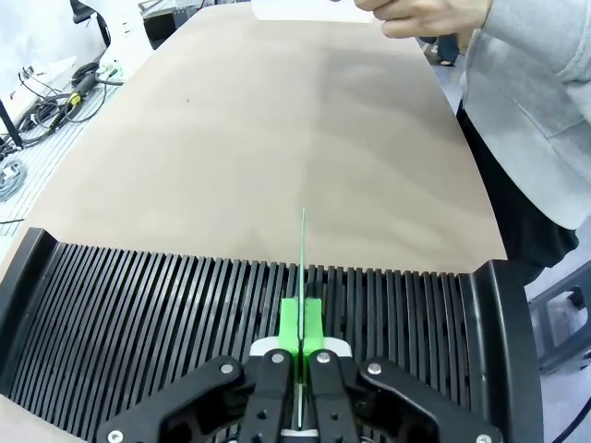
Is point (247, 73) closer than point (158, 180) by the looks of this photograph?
No

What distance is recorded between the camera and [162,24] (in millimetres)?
2177

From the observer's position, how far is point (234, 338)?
0.783 feet

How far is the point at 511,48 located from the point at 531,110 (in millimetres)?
77

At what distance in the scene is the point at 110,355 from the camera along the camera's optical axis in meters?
0.225

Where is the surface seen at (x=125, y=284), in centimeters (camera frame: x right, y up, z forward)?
(-15.1, -4.9, 26.5)

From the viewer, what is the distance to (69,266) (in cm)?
27.6

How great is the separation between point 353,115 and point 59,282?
410mm

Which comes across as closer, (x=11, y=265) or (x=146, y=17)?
(x=11, y=265)

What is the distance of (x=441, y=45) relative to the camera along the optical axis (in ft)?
7.210

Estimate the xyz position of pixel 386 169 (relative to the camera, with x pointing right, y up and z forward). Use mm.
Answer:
(104, 69, 365)

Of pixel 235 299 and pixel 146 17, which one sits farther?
pixel 146 17

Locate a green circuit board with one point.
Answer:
(301,249)

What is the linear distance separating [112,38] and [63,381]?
3.196ft

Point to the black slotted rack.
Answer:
(138,314)

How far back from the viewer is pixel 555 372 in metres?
0.905

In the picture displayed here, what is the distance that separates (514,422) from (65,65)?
60.75 inches

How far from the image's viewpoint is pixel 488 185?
1.322 ft

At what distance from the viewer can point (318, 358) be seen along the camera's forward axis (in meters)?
0.104
